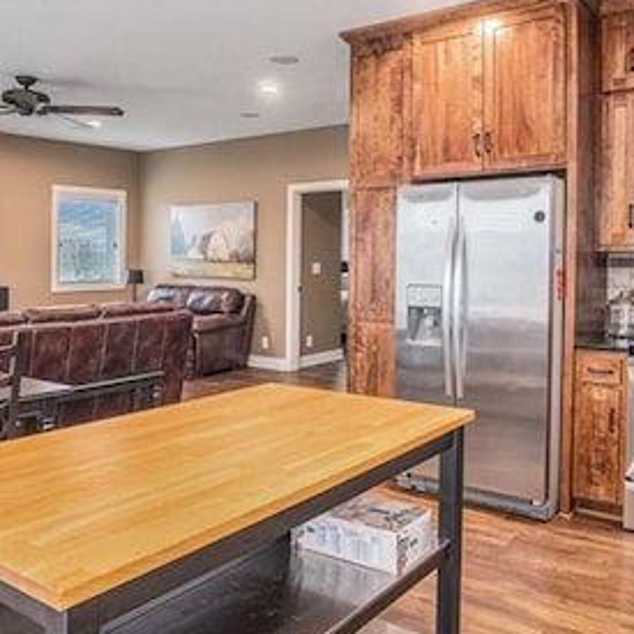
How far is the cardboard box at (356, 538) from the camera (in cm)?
187.0
